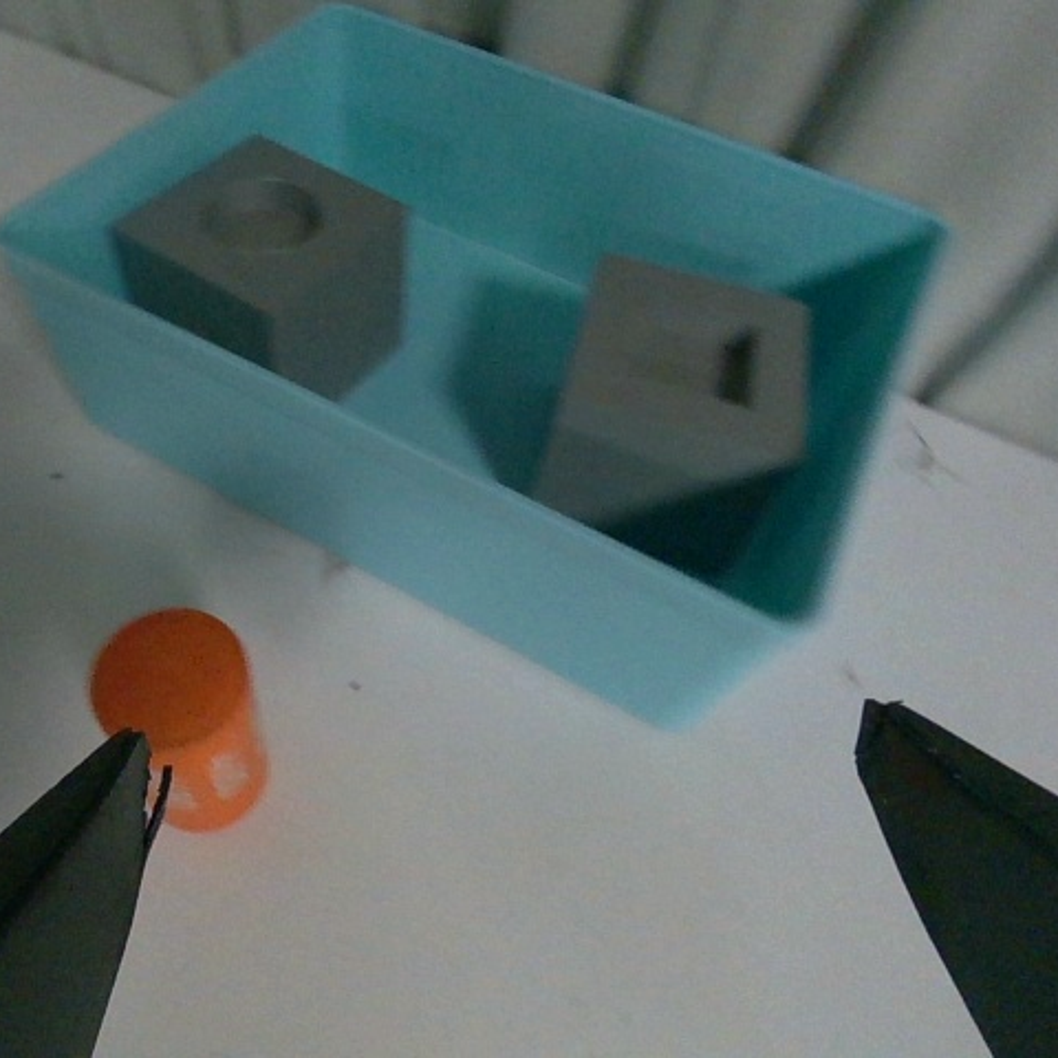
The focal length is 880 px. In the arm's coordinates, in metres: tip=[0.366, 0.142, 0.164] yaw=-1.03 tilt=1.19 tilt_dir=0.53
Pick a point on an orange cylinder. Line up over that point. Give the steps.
Orange cylinder: pixel (170, 677)
Spot straight below the gripper: (381, 1047)
Gap right in the picture ≈ -0.067 m
Gap up in the picture ≈ 0.080 m
Picture right, in the arm's axes = (cos(yaw), sin(yaw)) = (cos(-1.03), sin(-1.03)) = (0.515, -0.857)
Picture up, in the arm's axes = (-sin(yaw), cos(yaw)) = (0.857, 0.515)
Move = gap right · picture right + gap up · picture up = -0.067 · (0.515, -0.857) + 0.080 · (0.857, 0.515) = (0.034, 0.099) m
Target = tip + move = (0.366, 0.142) + (0.034, 0.099) = (0.400, 0.241) m
Distance to move = √(0.034² + 0.099²) = 0.105 m
Lined up before the move (within 0.02 m)? 0.105 ≥ 0.02, so no
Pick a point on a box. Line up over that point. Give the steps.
Box: pixel (527, 175)
Spot straight below the gripper: (381, 1047)
Gap right in the picture ≈ 0.061 m
Gap up in the picture ≈ 0.377 m
Picture right, in the arm's axes = (cos(yaw), sin(yaw)) = (cos(-1.03), sin(-1.03)) = (0.515, -0.857)
Picture up, in the arm's axes = (-sin(yaw), cos(yaw)) = (0.857, 0.515)
Move = gap right · picture right + gap up · picture up = 0.061 · (0.515, -0.857) + 0.377 · (0.857, 0.515) = (0.355, 0.142) m
Target = tip + move = (0.366, 0.142) + (0.355, 0.142) = (0.721, 0.284) m
Distance to move = √(0.355² + 0.142²) = 0.382 m
Lined up before the move (within 0.02 m)? 0.382 ≥ 0.02, so no
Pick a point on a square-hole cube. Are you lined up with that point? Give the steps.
Square-hole cube: pixel (270, 254)
Spot straight below the gripper: (381, 1047)
Gap right in the picture ≈ -0.057 m
Gap up in the picture ≈ 0.263 m
Picture right, in the arm's axes = (cos(yaw), sin(yaw)) = (cos(-1.03), sin(-1.03)) = (0.515, -0.857)
Picture up, in the arm's axes = (-sin(yaw), cos(yaw)) = (0.857, 0.515)
Move = gap right · picture right + gap up · picture up = -0.057 · (0.515, -0.857) + 0.263 · (0.857, 0.515) = (0.196, 0.184) m
Target = tip + move = (0.366, 0.142) + (0.196, 0.184) = (0.562, 0.326) m
Distance to move = √(0.196² + 0.184²) = 0.269 m
Lined up (within 0.02 m)? 0.269 ≥ 0.02, so no
